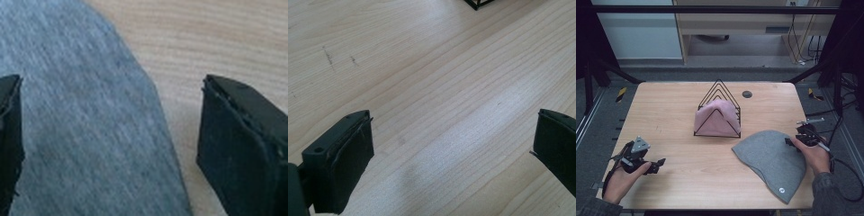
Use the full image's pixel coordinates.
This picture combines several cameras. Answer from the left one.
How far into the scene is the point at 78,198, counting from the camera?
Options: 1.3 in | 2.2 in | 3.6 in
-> 3.6 in
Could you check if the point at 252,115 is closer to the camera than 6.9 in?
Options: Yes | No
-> Yes
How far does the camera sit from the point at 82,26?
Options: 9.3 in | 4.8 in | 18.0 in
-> 4.8 in
